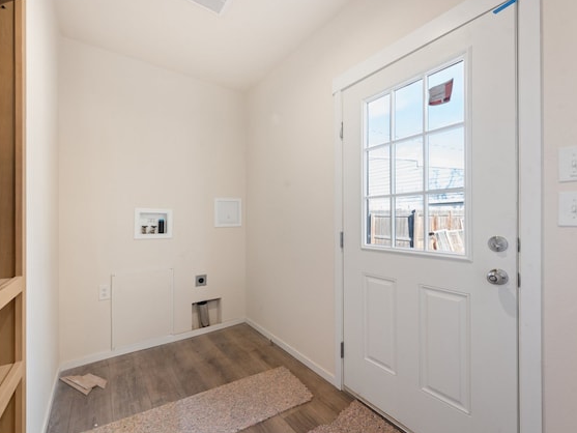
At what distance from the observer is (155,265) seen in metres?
2.61

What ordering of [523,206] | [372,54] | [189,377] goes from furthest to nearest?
[189,377]
[372,54]
[523,206]

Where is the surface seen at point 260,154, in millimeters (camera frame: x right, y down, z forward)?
(-278, -607, 2879)

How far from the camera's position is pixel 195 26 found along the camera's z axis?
6.92ft

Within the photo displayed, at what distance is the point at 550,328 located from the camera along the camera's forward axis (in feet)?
3.63

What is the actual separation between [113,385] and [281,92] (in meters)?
2.59

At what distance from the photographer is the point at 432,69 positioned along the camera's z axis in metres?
1.45

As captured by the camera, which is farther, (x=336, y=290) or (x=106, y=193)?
(x=106, y=193)

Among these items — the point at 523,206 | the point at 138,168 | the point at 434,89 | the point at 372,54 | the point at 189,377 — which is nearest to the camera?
the point at 523,206

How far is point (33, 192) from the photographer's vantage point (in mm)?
1264

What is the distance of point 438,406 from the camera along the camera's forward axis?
1.43 metres

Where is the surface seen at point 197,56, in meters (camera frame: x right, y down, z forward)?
(-0.79, -1.37, 2.50)

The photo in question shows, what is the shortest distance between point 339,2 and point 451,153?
4.16ft

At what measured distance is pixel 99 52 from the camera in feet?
7.74

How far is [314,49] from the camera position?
219cm

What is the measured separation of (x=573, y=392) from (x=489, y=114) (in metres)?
1.08

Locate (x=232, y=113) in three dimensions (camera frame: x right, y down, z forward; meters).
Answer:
(-0.59, -1.09, 3.08)

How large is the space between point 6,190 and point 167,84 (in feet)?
6.80

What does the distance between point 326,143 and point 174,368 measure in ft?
6.69

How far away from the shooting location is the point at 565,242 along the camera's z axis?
3.52 feet

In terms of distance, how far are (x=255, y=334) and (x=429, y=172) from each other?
2.20 meters

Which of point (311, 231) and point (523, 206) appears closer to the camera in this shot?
point (523, 206)

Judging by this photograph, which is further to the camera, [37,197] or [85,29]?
[85,29]
